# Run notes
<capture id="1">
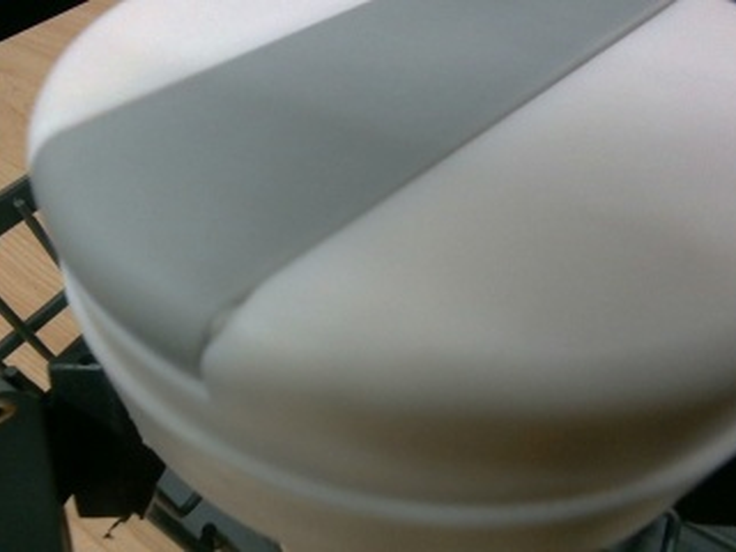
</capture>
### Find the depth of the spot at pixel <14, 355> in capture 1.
From the lens, the spot at pixel <14, 355> in capture 1 is about 210 millimeters away.

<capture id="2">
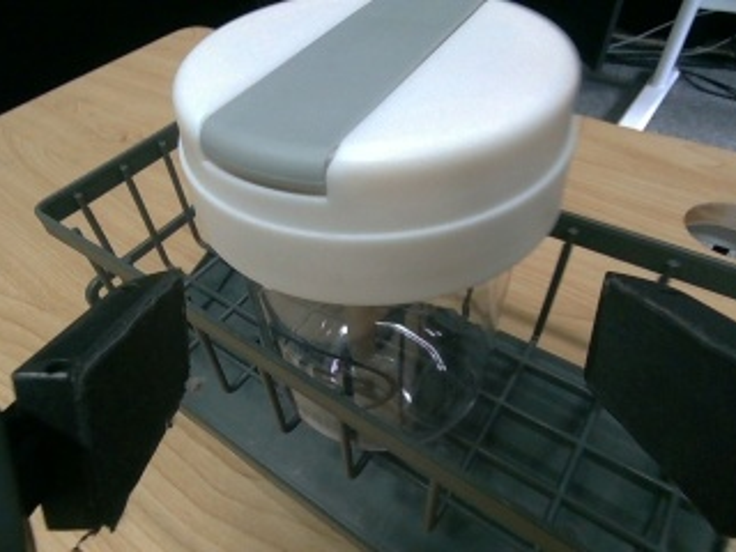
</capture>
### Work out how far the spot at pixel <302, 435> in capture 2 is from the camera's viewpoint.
The spot at pixel <302, 435> in capture 2 appears at a camera distance of 196 millimeters.

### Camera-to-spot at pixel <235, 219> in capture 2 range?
The range from the camera to the spot at pixel <235, 219> in capture 2 is 89 millimeters.

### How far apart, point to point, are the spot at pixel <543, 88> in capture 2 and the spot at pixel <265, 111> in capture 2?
The distance separating the spot at pixel <543, 88> in capture 2 and the spot at pixel <265, 111> in capture 2 is roughly 48 millimeters.

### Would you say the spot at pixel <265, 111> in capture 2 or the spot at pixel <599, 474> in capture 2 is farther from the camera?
As for the spot at pixel <265, 111> in capture 2 and the spot at pixel <599, 474> in capture 2, the farther away is the spot at pixel <599, 474> in capture 2.

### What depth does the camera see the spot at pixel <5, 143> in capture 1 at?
The distance from the camera to the spot at pixel <5, 143> in capture 1 is 308 millimeters.

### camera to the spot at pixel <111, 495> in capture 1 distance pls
The camera sees the spot at pixel <111, 495> in capture 1 at a depth of 74 millimeters.

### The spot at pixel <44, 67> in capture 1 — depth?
The camera is separated from the spot at pixel <44, 67> in capture 1 by 369 millimeters.

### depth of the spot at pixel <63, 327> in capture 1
The camera sees the spot at pixel <63, 327> in capture 1 at a depth of 219 millimeters.

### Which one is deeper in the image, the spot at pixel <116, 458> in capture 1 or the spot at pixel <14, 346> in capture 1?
Of the pair the spot at pixel <14, 346> in capture 1 and the spot at pixel <116, 458> in capture 1, the one farther out is the spot at pixel <14, 346> in capture 1.

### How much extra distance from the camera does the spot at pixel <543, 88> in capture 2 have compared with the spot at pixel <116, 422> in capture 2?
How much farther the spot at pixel <543, 88> in capture 2 is than the spot at pixel <116, 422> in capture 2 from the camera: 21 millimeters.

